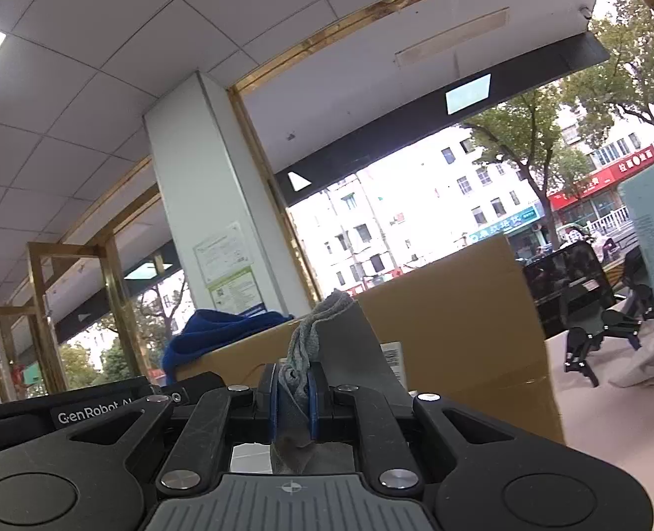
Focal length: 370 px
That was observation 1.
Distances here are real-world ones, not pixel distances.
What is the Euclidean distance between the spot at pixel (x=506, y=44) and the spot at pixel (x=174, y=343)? Approx. 3.88 m
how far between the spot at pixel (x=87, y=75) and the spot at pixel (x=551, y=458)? Approx. 2.22 m
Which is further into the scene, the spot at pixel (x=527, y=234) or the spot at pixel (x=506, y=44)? The spot at pixel (x=527, y=234)
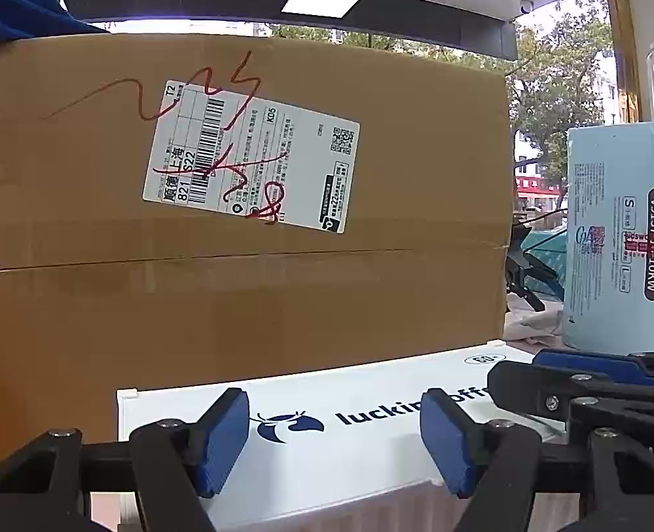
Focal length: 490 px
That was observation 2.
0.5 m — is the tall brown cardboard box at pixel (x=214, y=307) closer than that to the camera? Yes
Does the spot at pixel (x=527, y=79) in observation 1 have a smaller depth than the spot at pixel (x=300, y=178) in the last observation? No
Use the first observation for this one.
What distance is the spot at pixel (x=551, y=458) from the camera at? Approx. 0.06 m
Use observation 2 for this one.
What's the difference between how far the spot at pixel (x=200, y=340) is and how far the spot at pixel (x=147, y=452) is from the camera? Approx. 0.21 m
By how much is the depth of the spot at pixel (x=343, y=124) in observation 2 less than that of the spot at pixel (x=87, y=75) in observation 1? 1.18 m
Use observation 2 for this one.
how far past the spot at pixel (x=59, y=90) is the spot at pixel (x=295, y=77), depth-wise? Approx. 0.05 m
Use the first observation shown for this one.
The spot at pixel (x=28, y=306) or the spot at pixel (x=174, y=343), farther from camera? The spot at pixel (x=28, y=306)
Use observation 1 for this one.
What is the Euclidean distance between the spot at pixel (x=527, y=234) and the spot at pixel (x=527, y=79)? Approx. 1.66 m
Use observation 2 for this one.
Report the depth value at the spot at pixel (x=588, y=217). Approx. 0.52 m
